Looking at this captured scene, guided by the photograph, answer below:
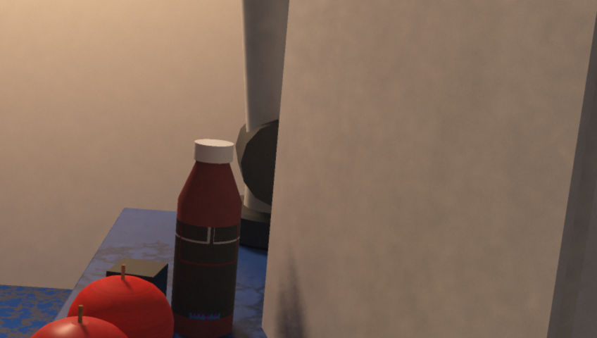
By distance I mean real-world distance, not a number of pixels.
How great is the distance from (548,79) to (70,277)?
109.21 inches

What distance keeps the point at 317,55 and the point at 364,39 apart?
0.298ft

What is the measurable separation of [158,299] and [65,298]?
2.379m

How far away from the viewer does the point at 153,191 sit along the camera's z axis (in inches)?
112.14

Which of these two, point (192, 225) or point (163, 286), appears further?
point (163, 286)

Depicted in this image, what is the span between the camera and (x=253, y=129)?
35.19 inches

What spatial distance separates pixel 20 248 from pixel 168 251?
2176 millimetres

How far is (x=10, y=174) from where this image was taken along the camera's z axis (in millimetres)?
2813

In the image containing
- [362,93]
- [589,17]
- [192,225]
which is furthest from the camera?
[192,225]

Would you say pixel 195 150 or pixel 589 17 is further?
pixel 195 150

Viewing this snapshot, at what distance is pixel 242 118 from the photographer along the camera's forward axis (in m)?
2.816

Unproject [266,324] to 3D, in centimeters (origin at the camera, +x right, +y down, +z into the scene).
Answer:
(-2.5, 12.2, 66.3)

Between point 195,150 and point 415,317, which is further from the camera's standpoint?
point 195,150

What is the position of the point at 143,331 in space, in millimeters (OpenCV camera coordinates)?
(-99, 104, 542)

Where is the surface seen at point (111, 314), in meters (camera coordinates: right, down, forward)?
(-0.119, 0.092, 0.538)

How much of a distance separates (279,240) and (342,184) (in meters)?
0.150

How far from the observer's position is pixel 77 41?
2.739 metres

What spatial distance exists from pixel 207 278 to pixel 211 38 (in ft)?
7.197

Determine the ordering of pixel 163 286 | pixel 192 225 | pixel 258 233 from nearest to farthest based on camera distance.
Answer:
pixel 192 225, pixel 163 286, pixel 258 233

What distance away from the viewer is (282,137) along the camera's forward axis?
2.082ft

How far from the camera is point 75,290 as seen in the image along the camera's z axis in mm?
722

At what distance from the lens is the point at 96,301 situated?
0.544 meters

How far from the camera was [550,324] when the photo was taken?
281 millimetres
